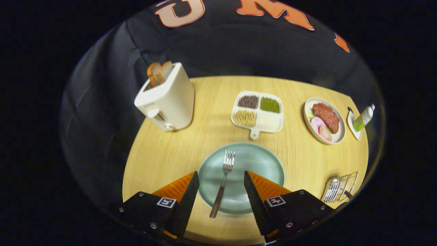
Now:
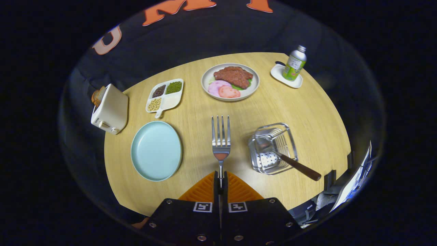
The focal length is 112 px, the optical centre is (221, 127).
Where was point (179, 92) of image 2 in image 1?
[279, 115]
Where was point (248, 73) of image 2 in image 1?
[337, 117]
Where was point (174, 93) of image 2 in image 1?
[272, 114]
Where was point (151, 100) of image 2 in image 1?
[239, 109]
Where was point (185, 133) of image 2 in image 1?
[283, 167]
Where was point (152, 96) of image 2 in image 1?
[238, 104]
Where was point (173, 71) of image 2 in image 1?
[259, 82]
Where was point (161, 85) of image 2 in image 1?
[250, 94]
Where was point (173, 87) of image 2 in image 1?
[270, 105]
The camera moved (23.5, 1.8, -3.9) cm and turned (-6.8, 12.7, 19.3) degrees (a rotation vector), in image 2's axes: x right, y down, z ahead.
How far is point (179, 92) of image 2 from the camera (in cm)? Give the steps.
Match in image 1: (279, 115)
Lens distortion: too large to triangulate
Estimated depth ≈ 37.4 cm
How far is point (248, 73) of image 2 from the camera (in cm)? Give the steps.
Match in image 1: (337, 117)
Lens distortion: too large to triangulate
Estimated depth ≈ 35.6 cm
